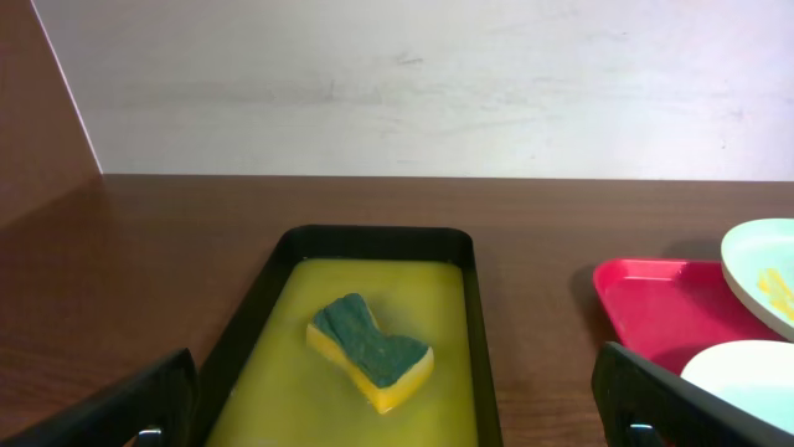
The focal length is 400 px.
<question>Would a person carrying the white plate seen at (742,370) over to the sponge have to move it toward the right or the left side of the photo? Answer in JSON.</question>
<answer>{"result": "left"}</answer>
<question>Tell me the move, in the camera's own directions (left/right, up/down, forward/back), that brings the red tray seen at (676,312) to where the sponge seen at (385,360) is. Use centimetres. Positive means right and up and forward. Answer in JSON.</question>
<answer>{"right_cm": -25.4, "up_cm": -1.7, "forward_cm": -7.3}</answer>
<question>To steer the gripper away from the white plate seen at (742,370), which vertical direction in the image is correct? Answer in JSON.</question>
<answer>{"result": "up"}</answer>
